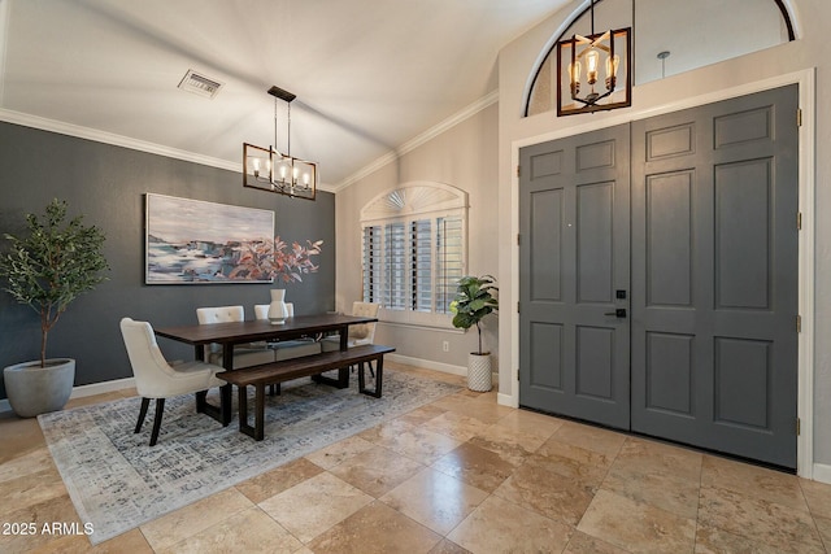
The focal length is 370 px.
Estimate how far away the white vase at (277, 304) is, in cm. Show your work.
Edge pixels: (277, 288), (278, 324)
Real size ≈ 36.6 cm
Size in the image = √((278 − 277)² + (324 − 288)²) = 36 px
Distance = focal length × real size / size in the image = 370 × 36.6 / 36 = 376.2 cm
